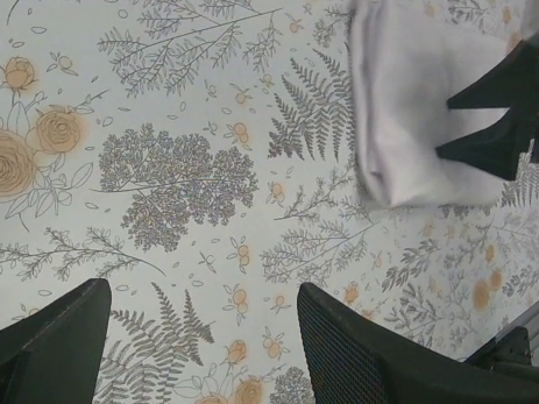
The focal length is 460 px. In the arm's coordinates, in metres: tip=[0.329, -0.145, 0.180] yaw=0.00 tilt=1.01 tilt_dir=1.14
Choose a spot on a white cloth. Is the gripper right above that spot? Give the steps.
White cloth: at (413, 62)
Where the gripper would land: (57, 264)
Error right in the image ≈ 0.359 m
Error up in the image ≈ 0.200 m
Image right, in the arm's axes = (cos(yaw), sin(yaw)) = (cos(0.00), sin(0.00)) = (1.000, 0.000)
Image up, in the arm's axes = (-sin(yaw), cos(yaw)) = (0.000, 1.000)
Move = error right * image right + error up * image up = 0.359 * (1.000, 0.000) + 0.200 * (0.000, 1.000) = (0.359, 0.200) m
Target = tip + move = (0.329, -0.145) + (0.359, 0.200) = (0.688, 0.055) m
Length of the move = sqrt(0.359^2 + 0.200^2) = 0.411 m
Lined up (within 0.02 m)? 0.411 >= 0.02, so no
